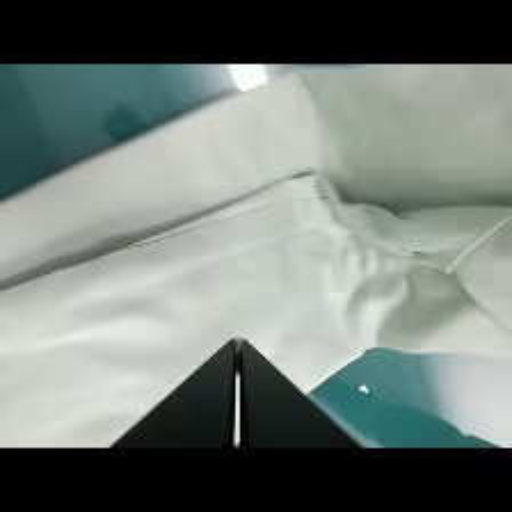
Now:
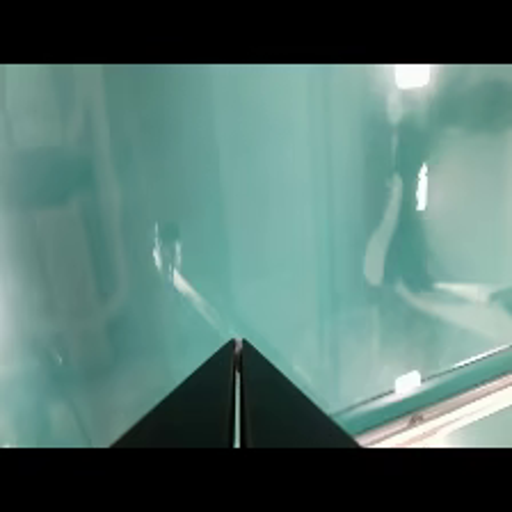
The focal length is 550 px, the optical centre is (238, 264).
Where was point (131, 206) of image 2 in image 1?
out of view
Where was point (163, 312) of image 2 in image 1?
out of view
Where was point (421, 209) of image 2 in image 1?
out of view
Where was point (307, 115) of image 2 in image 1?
out of view
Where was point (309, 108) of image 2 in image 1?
out of view
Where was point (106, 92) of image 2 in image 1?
out of view
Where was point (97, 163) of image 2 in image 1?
out of view
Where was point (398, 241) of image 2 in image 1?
out of view
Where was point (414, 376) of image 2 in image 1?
out of view
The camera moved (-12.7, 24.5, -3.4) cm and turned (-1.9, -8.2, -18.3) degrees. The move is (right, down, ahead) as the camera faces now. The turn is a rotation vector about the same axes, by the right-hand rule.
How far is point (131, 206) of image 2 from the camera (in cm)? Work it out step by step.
Same point in image 1: out of view, so can't triangulate
Depth ~ 32.7 cm
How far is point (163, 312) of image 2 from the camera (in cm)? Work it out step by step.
Same point in image 1: out of view, so can't triangulate
Depth ~ 35.8 cm
